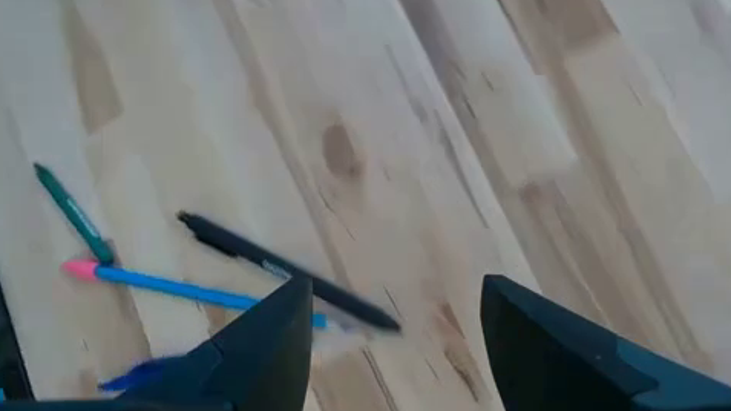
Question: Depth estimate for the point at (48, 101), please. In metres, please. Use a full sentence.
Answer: The point at (48, 101) has a depth from the camera of 0.327 metres.

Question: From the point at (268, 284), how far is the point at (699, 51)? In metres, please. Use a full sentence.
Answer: In the real scene, the point at (268, 284) and the point at (699, 51) are separated by 0.248 metres, point to point.

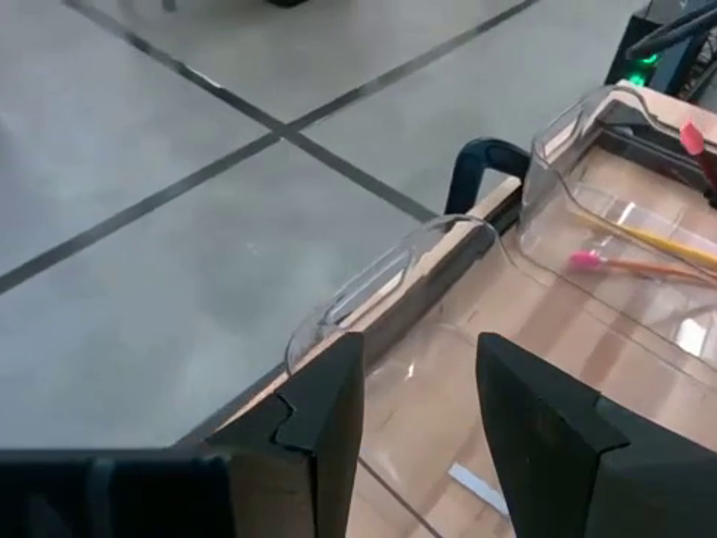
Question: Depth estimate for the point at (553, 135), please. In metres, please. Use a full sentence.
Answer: The point at (553, 135) has a depth from the camera of 0.436 metres.

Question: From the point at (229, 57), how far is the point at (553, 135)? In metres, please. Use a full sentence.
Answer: In the real scene, the point at (229, 57) and the point at (553, 135) are separated by 2.477 metres, point to point.

